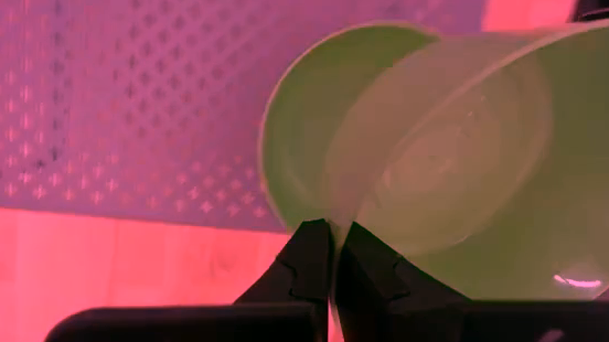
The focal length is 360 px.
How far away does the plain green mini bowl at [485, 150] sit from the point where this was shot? 5.7 inches
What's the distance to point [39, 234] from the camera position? 11.5 inches
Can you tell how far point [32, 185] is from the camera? 10.8 inches
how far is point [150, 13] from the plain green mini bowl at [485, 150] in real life 9.1 inches
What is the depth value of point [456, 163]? 5.7 inches
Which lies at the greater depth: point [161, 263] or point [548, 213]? point [161, 263]
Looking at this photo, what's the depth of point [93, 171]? 10.9 inches
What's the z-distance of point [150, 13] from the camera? 9.7 inches
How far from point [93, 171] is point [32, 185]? 2.0 inches
